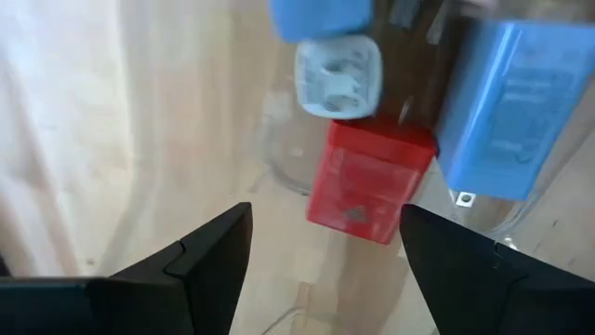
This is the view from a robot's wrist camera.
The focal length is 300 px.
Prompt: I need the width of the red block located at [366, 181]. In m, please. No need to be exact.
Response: approx. 0.04 m

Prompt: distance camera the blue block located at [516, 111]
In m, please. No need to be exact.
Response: approx. 0.09 m

